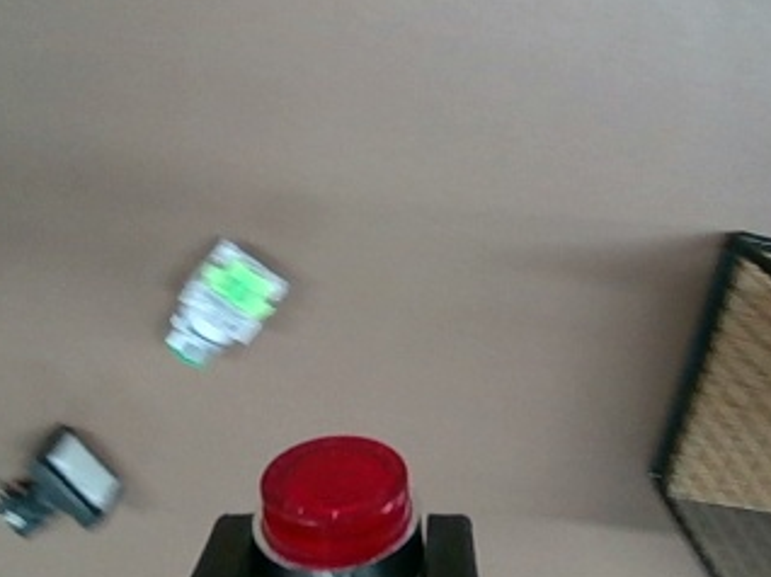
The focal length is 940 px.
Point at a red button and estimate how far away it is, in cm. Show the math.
Pixel: (333, 495)
Opposite edges: (264, 506), (409, 498)
Size in the image = √((409 - 264)² + (506 - 498)²) = 145 px
Actual size ≈ 2.2 cm
Depth = focal length × actual size / size in the image = 940 × 2.2 / 145 = 14.3 cm
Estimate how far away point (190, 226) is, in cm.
49.2
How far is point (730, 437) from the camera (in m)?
0.49
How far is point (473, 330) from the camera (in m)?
0.52
